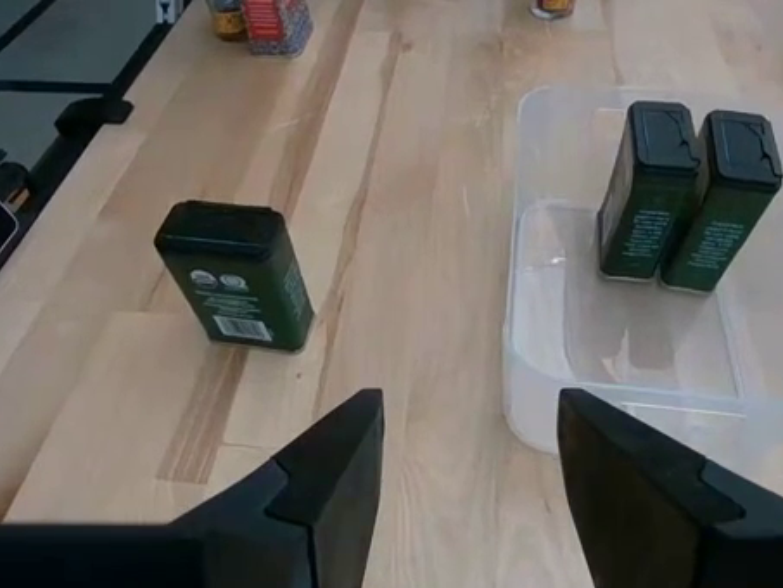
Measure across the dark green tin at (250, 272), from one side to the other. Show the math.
Actual size ≈ 5.9 cm
Edges: (185, 293), (294, 259)
Size in the image = sqrt((294 - 185)^2 + (293 - 259)^2) = 114 px
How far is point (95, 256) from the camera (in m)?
0.36
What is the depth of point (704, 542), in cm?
6.0
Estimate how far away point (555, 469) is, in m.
0.27
